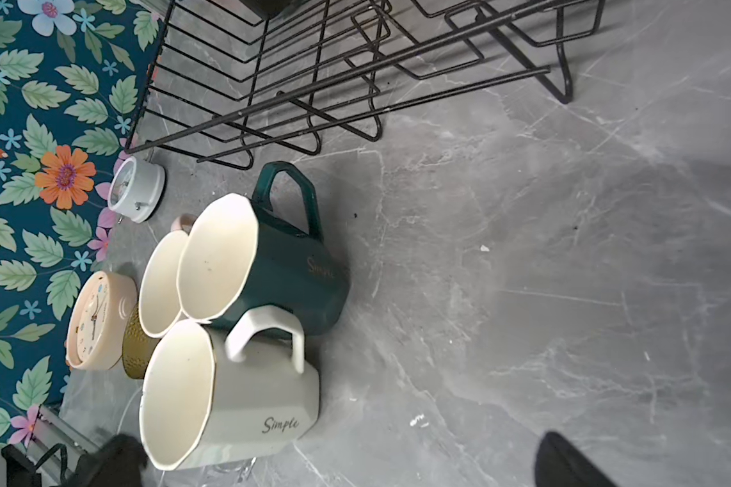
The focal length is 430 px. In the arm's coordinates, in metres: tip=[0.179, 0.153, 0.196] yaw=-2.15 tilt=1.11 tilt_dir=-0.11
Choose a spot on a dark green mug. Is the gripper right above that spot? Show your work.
Dark green mug: at (280, 276)
Spot straight below the gripper: (579, 441)
Gap right in the picture ≈ -0.131 m
Gap up in the picture ≈ 0.091 m
Picture right, in the arm's axes = (cos(yaw), sin(yaw)) = (cos(-2.15), sin(-2.15)) = (-0.547, -0.837)
Picture up, in the arm's axes = (-sin(yaw), cos(yaw)) = (0.837, -0.547)
Move = gap right × picture right + gap up × picture up = -0.131 × (-0.547, -0.837) + 0.091 × (0.837, -0.547) = (0.148, 0.060) m
Target = tip + move = (0.179, 0.153) + (0.148, 0.060) = (0.327, 0.213) m
Distance to move = √(0.148² + 0.060²) = 0.160 m
Lined up (within 0.02 m)? 0.160 ≥ 0.02, so no
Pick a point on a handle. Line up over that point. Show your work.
Handle: at (263, 319)
Spot straight below the gripper: (579, 441)
Gap right in the picture ≈ -0.135 m
Gap up in the picture ≈ 0.064 m
Picture right, in the arm's axes = (cos(yaw), sin(yaw)) = (cos(-2.15), sin(-2.15)) = (-0.547, -0.837)
Picture up, in the arm's axes = (-sin(yaw), cos(yaw)) = (0.837, -0.547)
Move = gap right × picture right + gap up × picture up = -0.135 × (-0.547, -0.837) + 0.064 × (0.837, -0.547) = (0.127, 0.078) m
Target = tip + move = (0.179, 0.153) + (0.127, 0.078) = (0.306, 0.231) m
Distance to move = √(0.127² + 0.078²) = 0.149 m
Lined up before moving (within 0.02 m)? 0.149 ≥ 0.02, so no
